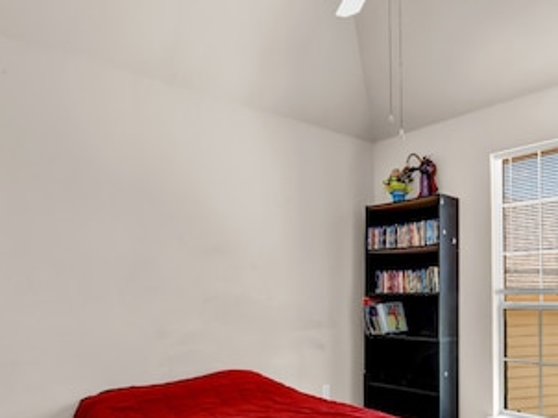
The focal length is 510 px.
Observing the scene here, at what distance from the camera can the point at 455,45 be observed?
11.5 ft

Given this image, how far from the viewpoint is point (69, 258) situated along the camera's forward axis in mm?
2869

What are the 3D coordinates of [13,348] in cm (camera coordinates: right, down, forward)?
(-135, 73, 263)

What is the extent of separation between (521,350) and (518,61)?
6.29 feet

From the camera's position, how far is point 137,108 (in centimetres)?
324

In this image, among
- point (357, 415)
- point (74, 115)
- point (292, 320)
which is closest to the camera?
point (357, 415)

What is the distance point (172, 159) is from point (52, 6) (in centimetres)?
99

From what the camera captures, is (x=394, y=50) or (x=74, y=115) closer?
(x=74, y=115)

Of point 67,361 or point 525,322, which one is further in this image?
point 525,322

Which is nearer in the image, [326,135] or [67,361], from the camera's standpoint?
[67,361]

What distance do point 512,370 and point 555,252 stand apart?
0.88 metres

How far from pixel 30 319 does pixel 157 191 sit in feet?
3.37

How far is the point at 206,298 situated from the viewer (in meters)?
3.35

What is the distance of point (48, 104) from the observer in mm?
2932

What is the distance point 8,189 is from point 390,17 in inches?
103

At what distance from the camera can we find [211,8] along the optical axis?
327 cm

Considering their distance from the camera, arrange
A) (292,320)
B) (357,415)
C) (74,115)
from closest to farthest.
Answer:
(357,415) < (74,115) < (292,320)

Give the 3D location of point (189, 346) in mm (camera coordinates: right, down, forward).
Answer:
(-564, 889, 3217)

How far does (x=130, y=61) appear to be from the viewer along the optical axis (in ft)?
10.5

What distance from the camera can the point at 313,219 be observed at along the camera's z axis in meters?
3.99

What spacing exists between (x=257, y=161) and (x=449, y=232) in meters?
1.48

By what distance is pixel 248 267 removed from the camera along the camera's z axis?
3587mm

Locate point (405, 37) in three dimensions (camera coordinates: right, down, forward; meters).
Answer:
(0.88, -1.15, 3.70)
